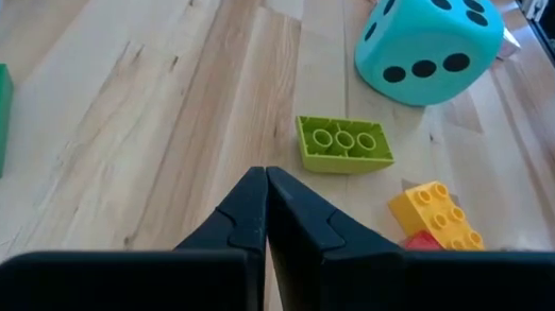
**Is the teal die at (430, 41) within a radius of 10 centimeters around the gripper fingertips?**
no

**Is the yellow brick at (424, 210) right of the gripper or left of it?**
right

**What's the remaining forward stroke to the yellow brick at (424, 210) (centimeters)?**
8.4 centimeters

